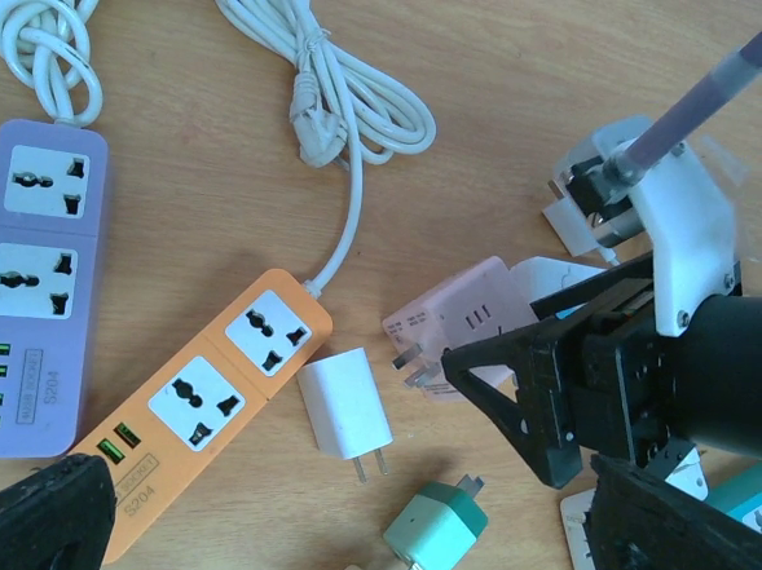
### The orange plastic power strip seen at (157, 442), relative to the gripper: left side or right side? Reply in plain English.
The answer is left.

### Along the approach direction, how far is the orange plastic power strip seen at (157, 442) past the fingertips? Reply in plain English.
Around 10.9cm forward.

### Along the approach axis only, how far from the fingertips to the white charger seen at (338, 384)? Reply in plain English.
13.6cm or so.

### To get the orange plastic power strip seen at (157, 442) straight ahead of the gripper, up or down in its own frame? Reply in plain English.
Move the gripper down.

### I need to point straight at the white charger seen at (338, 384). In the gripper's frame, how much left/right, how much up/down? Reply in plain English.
Move 0.6cm to the left and 7.1cm down.

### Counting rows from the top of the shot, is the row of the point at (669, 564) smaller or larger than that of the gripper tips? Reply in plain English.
The row number is larger for the point at (669, 564).

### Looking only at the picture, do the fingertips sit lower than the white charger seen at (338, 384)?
Yes.

